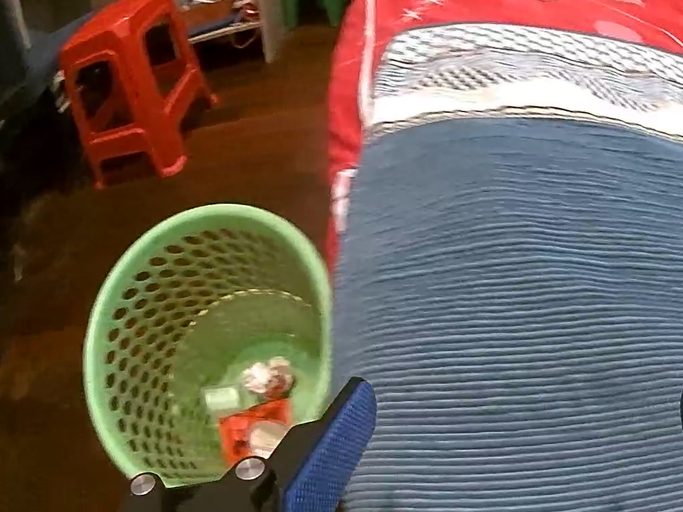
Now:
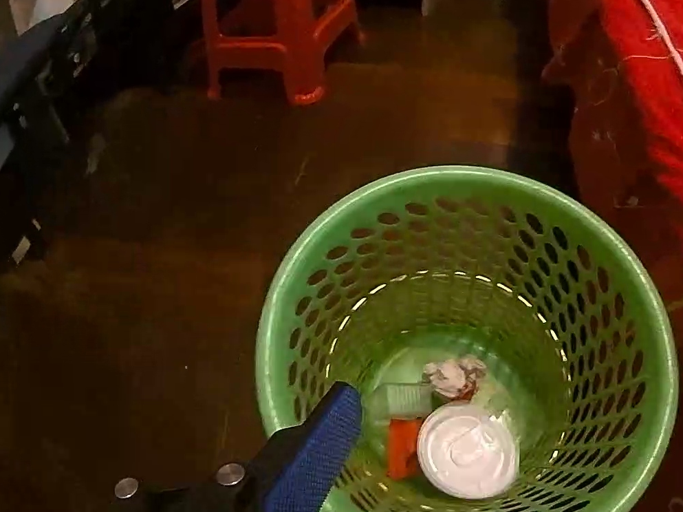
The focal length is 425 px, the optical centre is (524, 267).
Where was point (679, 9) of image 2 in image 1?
[398, 2]
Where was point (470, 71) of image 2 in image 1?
[309, 104]
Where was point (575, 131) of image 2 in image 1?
hidden
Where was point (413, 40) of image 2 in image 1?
[259, 89]
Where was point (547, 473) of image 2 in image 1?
hidden
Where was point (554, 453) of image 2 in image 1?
hidden
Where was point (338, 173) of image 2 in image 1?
hidden
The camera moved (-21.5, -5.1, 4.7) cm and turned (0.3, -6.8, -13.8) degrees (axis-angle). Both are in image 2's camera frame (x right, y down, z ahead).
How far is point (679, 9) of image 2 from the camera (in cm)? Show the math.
In image 1: (398, 2)
Lens distortion: too large to triangulate
Depth by eye ~ 42.1 cm
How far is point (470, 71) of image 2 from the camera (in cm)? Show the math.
In image 1: (309, 104)
Lens distortion: too large to triangulate
Depth by eye ~ 105.2 cm
